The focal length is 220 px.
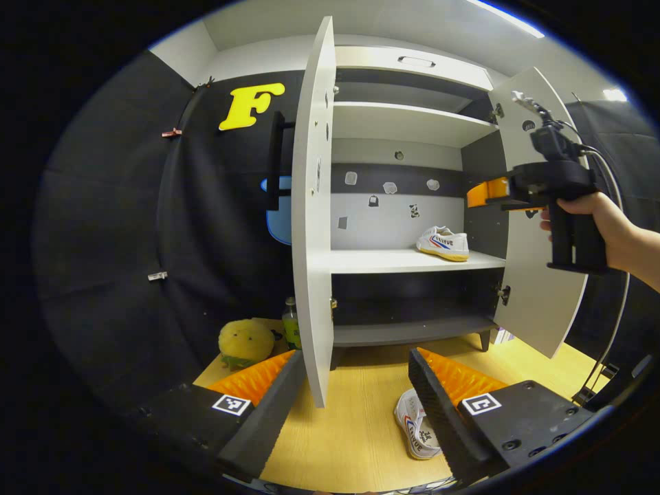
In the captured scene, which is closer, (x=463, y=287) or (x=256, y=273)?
(x=463, y=287)

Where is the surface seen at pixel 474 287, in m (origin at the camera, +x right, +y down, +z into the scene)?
(0.459, 0.145, 0.587)

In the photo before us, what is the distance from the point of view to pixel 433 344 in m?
0.578

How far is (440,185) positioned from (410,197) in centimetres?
12.8

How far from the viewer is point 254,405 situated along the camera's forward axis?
2.85 inches

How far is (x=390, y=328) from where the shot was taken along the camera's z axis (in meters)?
0.513

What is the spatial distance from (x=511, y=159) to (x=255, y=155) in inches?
34.78

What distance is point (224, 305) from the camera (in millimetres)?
856

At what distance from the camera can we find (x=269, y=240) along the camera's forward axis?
32.31 inches

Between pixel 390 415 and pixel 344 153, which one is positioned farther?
pixel 344 153

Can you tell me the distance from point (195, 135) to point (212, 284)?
2.609 ft

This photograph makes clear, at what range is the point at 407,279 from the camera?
69.9 cm

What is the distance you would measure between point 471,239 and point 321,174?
59.6cm

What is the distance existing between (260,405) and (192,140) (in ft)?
3.766

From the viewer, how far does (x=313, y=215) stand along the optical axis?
253 mm

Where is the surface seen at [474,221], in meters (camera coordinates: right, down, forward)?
(0.476, -0.104, 0.610)

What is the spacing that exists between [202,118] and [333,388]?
1.316 metres

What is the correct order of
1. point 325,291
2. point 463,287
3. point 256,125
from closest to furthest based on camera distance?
point 325,291, point 463,287, point 256,125

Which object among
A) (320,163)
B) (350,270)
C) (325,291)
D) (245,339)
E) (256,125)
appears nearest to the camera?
(320,163)

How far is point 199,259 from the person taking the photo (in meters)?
0.834

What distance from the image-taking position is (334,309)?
0.650 meters

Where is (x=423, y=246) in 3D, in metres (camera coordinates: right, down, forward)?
(0.276, -0.004, 0.613)

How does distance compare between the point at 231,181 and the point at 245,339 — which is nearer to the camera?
the point at 245,339
